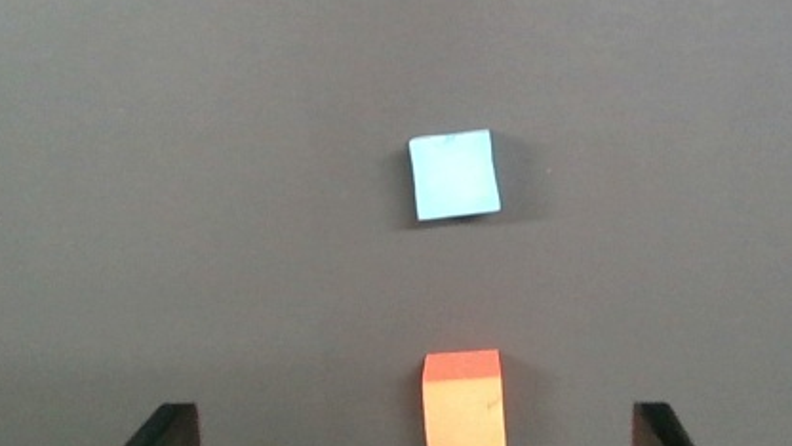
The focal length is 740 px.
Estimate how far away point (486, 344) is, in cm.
62.2
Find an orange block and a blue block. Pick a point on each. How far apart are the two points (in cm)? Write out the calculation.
Orange block: pixel (465, 393), depth ≈ 56.5 cm
Blue block: pixel (452, 164), depth ≈ 58.2 cm
Difference across the image ≈ 17.6 cm
Depth difference = 58.2 - 56.5 = 1.7 cm
Straight-line distance = √(difference across the image² + depth difference²) = √(17.6² + 1.7²) = 17.7 cm
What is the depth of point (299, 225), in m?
0.614
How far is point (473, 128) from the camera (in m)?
0.604
